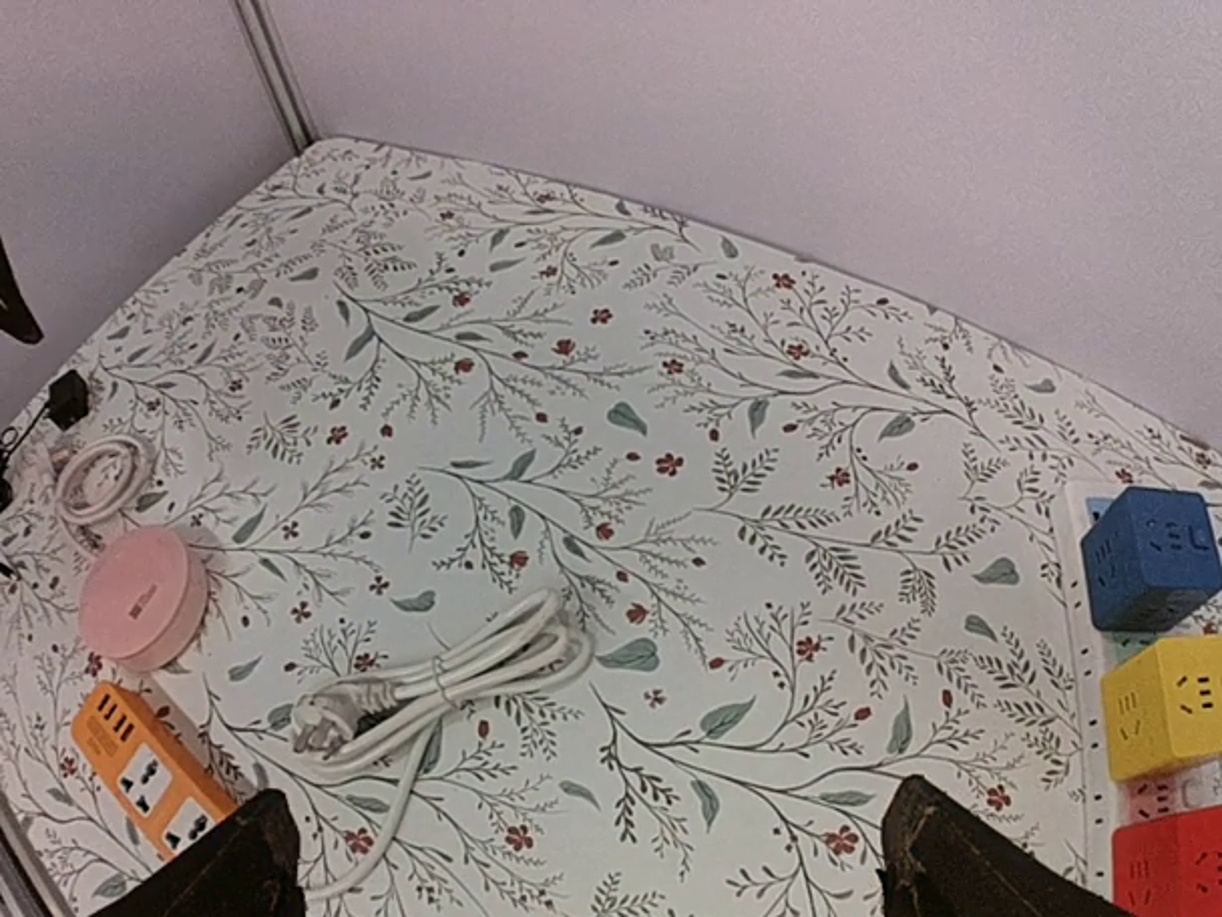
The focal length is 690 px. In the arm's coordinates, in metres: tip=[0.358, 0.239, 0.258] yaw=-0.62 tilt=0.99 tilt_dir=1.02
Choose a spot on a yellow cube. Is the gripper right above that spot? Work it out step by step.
Yellow cube: pixel (1162, 698)
Where the gripper would land: (643, 852)
Offset right in the image ≈ 0.246 m
Offset up in the image ≈ 0.023 m
Image right, in the arm's axes = (cos(yaw), sin(yaw)) = (cos(-0.62), sin(-0.62)) = (0.814, -0.581)
Image up, in the arm's axes = (-sin(yaw), cos(yaw)) = (0.581, 0.814)
Move = offset right × image right + offset up × image up = 0.246 × (0.814, -0.581) + 0.023 × (0.581, 0.814) = (0.214, -0.124) m
Goal = tip + move = (0.358, 0.239) + (0.214, -0.124) = (0.572, 0.115) m
Distance to move = √(0.214² + (-0.124)²) = 0.247 m
Lined up (within 0.02 m)? 0.247 ≥ 0.02, so no
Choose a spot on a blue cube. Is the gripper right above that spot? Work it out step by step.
Blue cube: pixel (1152, 568)
Where the gripper would land: (643, 852)
Offset right in the image ≈ 0.266 m
Offset up in the image ≈ 0.088 m
Image right, in the arm's axes = (cos(yaw), sin(yaw)) = (cos(-0.62), sin(-0.62)) = (0.814, -0.581)
Image up, in the arm's axes = (-sin(yaw), cos(yaw)) = (0.581, 0.814)
Move = offset right × image right + offset up × image up = 0.266 × (0.814, -0.581) + 0.088 × (0.581, 0.814) = (0.268, -0.083) m
Goal = tip + move = (0.358, 0.239) + (0.268, -0.083) = (0.626, 0.156) m
Distance to move = √(0.268² + (-0.083)²) = 0.281 m
Lined up (within 0.02 m)? 0.281 ≥ 0.02, so no
